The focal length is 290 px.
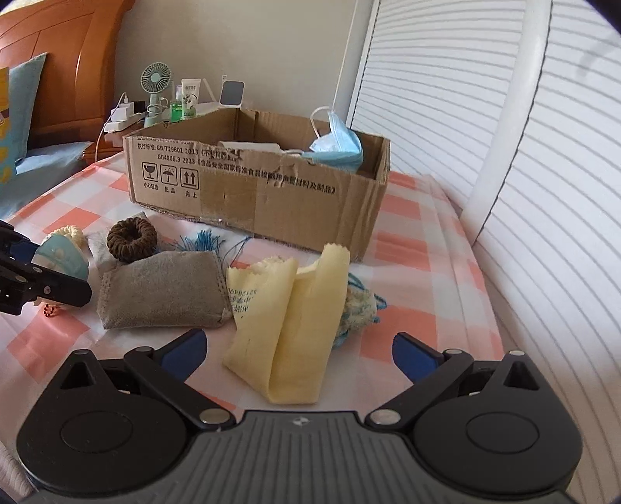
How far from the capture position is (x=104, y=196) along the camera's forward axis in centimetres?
28.3

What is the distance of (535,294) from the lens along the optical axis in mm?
261

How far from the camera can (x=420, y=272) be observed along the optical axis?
0.25 m

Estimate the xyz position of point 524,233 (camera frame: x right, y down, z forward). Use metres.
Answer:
(0.280, -0.041, 0.281)

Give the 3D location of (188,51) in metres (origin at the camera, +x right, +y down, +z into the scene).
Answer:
(-0.392, -0.755, 0.753)

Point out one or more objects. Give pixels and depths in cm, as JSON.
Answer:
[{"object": "folded yellow cloth", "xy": [287, 322], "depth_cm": 15.9}]

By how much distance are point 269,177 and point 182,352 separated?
6.11 inches

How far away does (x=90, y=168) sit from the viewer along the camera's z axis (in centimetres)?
33.9

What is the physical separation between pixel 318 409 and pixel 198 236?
6.87 inches

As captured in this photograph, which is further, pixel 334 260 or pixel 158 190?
pixel 158 190

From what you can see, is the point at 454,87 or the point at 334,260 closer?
the point at 334,260

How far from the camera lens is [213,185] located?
23.5 cm

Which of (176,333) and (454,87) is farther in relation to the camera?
(454,87)

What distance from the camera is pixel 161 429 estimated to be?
0.159 feet

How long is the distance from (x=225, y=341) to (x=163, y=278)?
57 mm

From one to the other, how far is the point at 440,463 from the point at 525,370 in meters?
0.05

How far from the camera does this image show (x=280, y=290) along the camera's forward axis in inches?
6.64

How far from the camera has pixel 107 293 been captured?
0.16 meters
